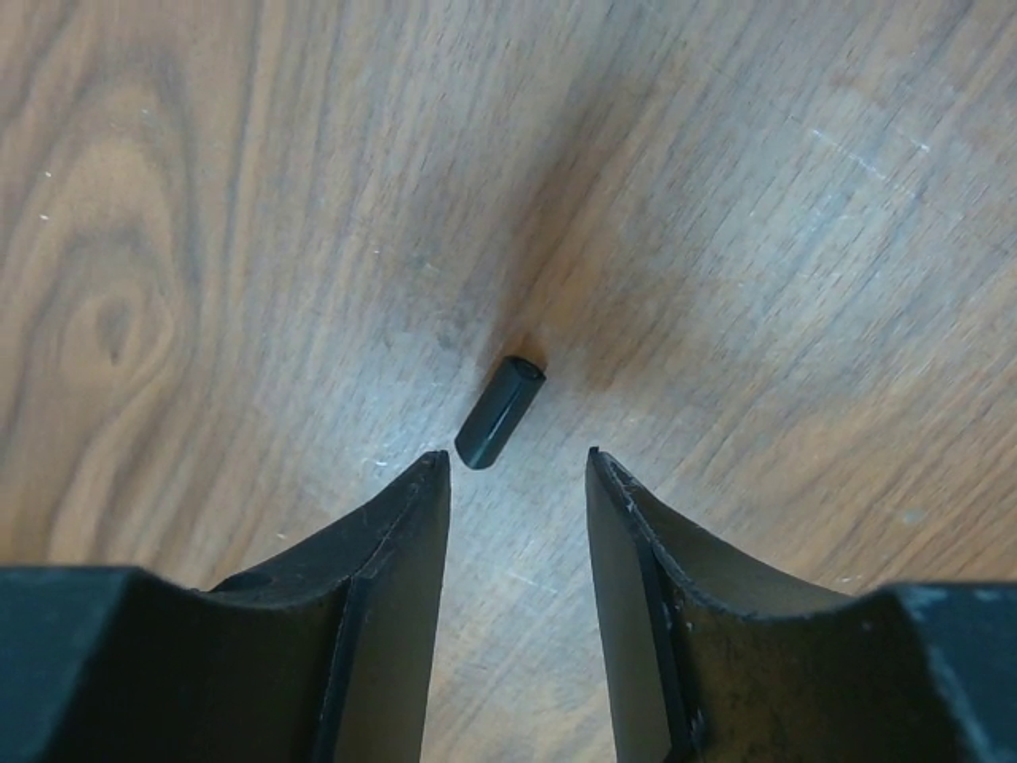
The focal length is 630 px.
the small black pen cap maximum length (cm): 3.3
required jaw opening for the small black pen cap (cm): 1.3
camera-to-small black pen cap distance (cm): 16.1
